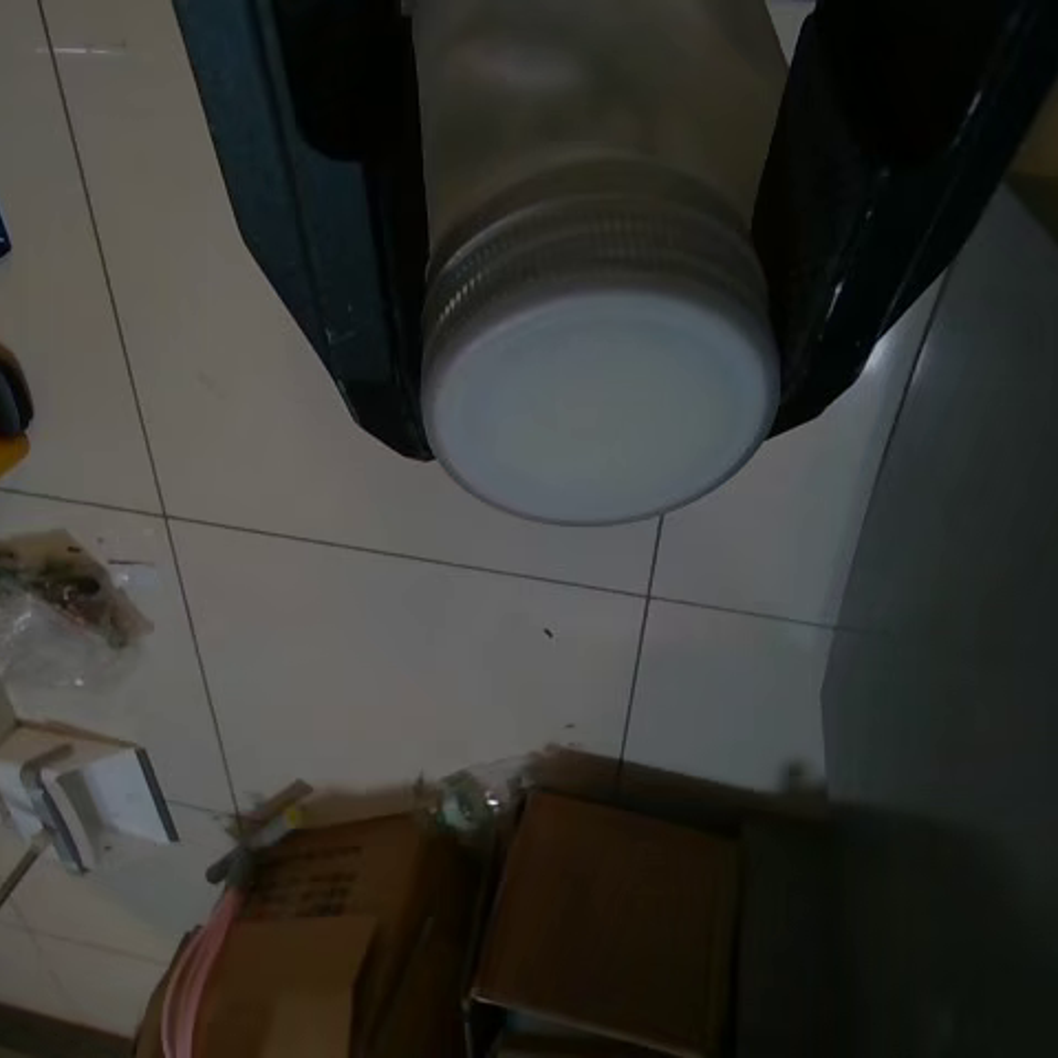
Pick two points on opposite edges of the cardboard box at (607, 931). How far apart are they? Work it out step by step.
Real size ~ 27.7 cm
Edge pixels: (491, 921), (735, 942)
Size in pixels = sqrt((735 - 491)**2 + (942 - 921)**2) = 245 px
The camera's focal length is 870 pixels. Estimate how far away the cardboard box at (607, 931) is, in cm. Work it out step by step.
Distance from the camera = focal length * real size / size in pixels = 870 * 27.7 / 245 = 98.4 cm
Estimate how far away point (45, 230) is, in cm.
88.6
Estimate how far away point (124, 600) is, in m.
1.173
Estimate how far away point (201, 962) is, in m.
1.186
